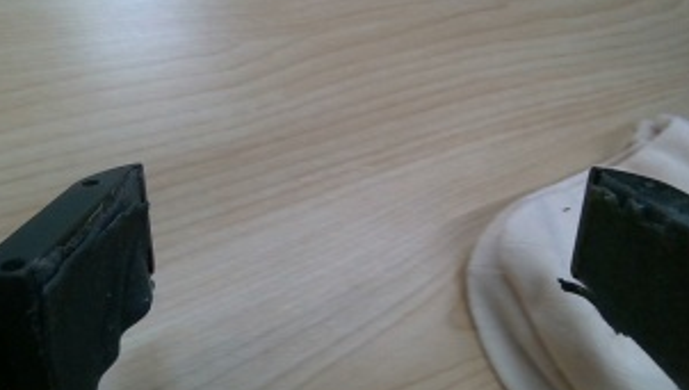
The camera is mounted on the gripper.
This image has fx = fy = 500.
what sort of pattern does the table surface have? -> light wood grain
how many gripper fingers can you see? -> two
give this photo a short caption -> open gripper above a table with pale fabric
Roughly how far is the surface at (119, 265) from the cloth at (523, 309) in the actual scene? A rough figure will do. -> 0.11 m.
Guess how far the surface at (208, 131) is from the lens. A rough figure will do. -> 0.16 m.
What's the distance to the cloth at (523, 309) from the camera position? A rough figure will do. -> 0.14 m.
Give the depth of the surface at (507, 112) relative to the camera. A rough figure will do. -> 0.21 m.
